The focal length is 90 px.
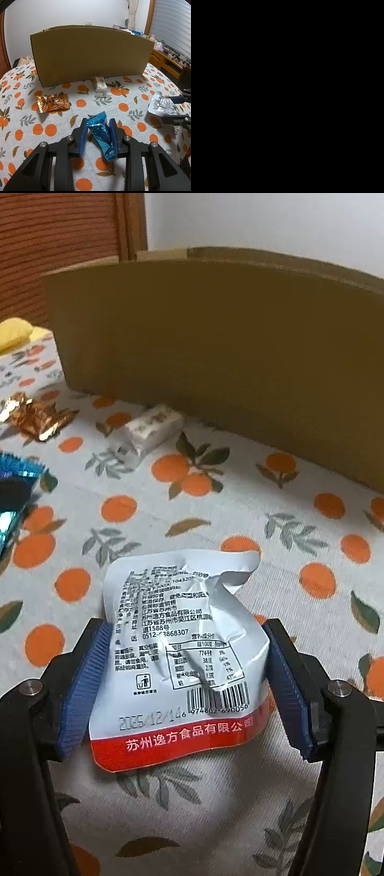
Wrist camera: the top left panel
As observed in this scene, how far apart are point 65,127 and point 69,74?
0.111 meters

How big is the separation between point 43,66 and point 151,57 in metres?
1.483

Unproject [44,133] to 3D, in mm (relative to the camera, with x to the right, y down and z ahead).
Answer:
(-80, 58, 115)

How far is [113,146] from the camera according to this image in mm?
77

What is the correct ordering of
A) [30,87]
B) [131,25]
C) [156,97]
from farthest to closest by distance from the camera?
[131,25], [30,87], [156,97]

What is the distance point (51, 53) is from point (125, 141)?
172 millimetres

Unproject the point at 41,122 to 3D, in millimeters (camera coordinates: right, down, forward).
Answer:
(-91, 44, 127)

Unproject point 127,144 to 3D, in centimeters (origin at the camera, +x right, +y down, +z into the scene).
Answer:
(2.8, 4.4, 6.9)

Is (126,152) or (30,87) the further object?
(30,87)

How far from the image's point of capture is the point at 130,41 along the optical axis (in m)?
0.167

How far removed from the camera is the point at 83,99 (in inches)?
6.80

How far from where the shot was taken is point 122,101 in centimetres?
17.9

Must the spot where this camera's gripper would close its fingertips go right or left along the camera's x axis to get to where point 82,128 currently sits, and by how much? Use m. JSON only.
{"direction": "left", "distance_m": 0.020}

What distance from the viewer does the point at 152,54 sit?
1095 millimetres

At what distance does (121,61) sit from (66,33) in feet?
0.472

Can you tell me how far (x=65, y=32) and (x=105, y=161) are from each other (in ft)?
0.672

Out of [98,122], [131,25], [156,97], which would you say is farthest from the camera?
[131,25]

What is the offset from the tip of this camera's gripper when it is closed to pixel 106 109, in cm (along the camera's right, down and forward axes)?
(1.4, -1.3, 3.1)

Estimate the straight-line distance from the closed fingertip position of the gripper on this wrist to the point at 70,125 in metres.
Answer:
0.045

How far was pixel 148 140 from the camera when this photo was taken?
120 millimetres

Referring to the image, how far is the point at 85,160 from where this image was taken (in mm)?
95

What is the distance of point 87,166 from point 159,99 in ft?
0.566

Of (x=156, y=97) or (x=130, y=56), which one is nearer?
(x=156, y=97)

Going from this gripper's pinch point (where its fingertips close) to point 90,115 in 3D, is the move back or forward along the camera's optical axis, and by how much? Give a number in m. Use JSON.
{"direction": "forward", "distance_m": 0.019}

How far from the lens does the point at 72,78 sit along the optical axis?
0.196 metres

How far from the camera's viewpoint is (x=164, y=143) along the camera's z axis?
113 mm

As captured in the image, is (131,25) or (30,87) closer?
(30,87)
